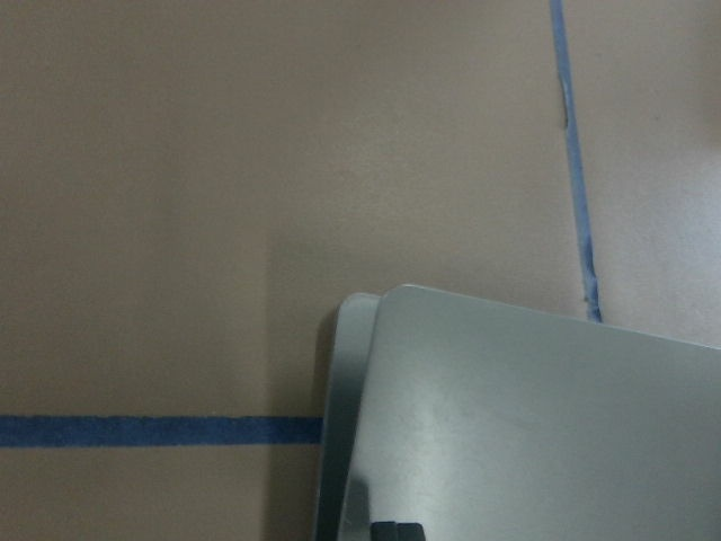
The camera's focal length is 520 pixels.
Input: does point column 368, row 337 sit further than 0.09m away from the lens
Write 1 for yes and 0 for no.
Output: 1
